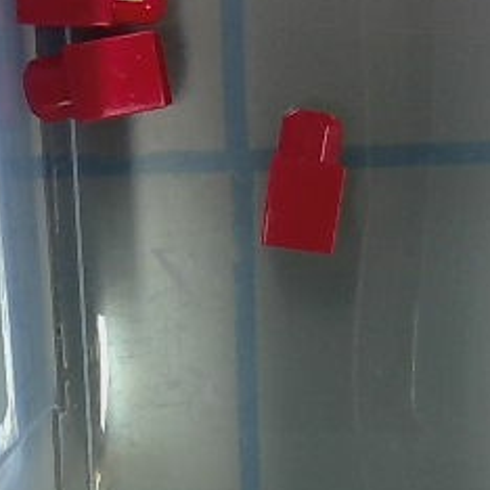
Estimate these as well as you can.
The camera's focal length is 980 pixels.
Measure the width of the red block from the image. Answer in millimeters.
32 mm.
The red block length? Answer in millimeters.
59 mm.
